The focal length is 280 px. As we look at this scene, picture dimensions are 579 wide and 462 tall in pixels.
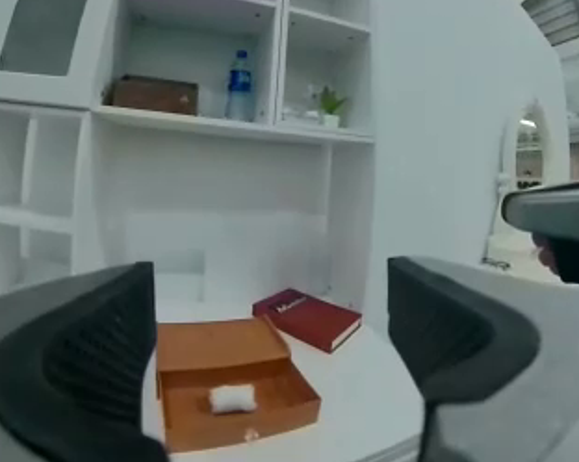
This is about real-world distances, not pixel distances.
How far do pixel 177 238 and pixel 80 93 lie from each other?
52.0 cm

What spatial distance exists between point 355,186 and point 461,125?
72.5cm

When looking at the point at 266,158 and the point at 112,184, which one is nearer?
the point at 112,184

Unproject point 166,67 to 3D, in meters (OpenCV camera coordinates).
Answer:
(-0.375, -0.466, 0.685)

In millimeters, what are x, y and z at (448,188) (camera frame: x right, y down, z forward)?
(686, -149, 1133)

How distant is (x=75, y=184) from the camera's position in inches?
19.13

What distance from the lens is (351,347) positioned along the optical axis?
71.7 centimetres

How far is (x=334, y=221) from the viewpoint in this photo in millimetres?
940

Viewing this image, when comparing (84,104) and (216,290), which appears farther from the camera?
(216,290)

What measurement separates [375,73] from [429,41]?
2.012 feet

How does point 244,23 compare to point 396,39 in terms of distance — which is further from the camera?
point 396,39

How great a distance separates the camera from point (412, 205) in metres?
1.081

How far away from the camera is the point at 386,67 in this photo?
0.925m

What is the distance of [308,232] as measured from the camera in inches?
39.42

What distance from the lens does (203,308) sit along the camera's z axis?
2.779ft

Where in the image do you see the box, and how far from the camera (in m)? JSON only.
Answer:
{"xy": [219, 355], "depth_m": 0.540}

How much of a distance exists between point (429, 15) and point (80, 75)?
4.545 feet

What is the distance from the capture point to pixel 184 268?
0.895m
